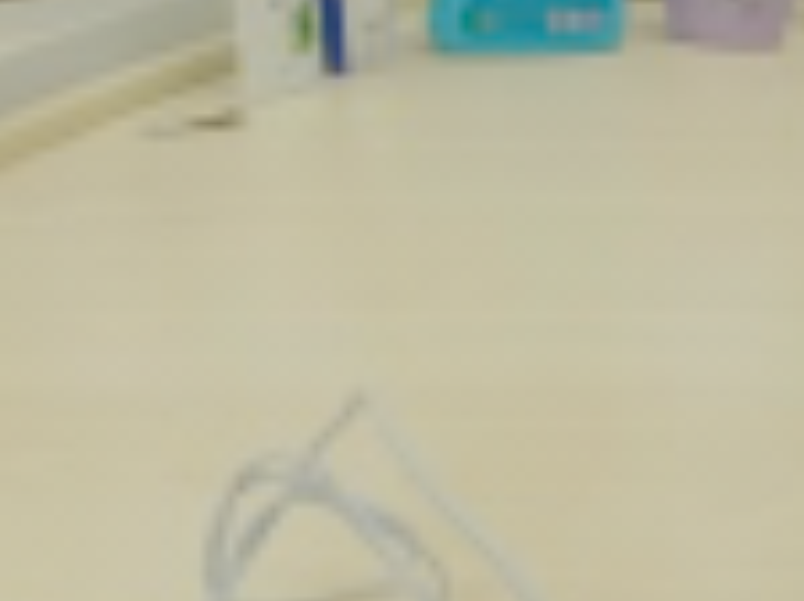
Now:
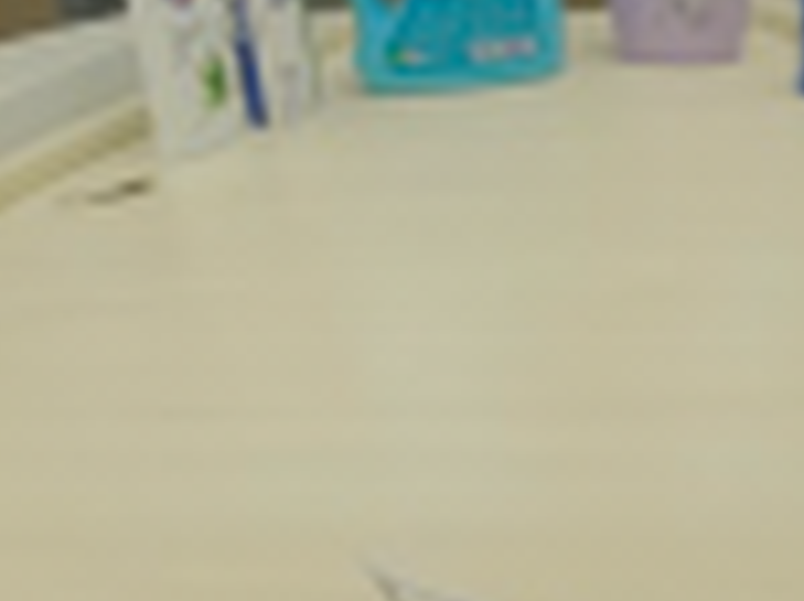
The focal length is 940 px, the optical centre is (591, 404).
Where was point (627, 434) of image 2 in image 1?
[790, 322]
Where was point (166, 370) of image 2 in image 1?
[328, 265]
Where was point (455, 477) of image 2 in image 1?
[654, 349]
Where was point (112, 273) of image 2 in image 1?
[231, 188]
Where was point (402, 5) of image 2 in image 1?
out of view
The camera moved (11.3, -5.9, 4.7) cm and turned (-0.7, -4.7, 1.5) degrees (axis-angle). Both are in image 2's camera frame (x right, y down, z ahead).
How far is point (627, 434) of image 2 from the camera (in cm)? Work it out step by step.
In image 1: (790, 322)
Lens distortion: small
With the camera's turn undone = (790, 322) rotated by (0.7, 4.7, -1.5) degrees = (870, 302)
Disparity in x = 870 - 627 = 243 px
Pixels from centre = 870 - 591 = 279 px
Depth = (focal length * move right - pixels from centre * move ahead) / disparity = (940 * 11.3 - 279 * 4.7) / 243 = (10622 - 1311.3) / 243 = 9310.7 / 243 = 38.3 cm
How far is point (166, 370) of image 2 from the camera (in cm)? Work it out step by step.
In image 1: (328, 265)
Lens distortion: too large to triangulate
Depth by eye: about 43.8 cm
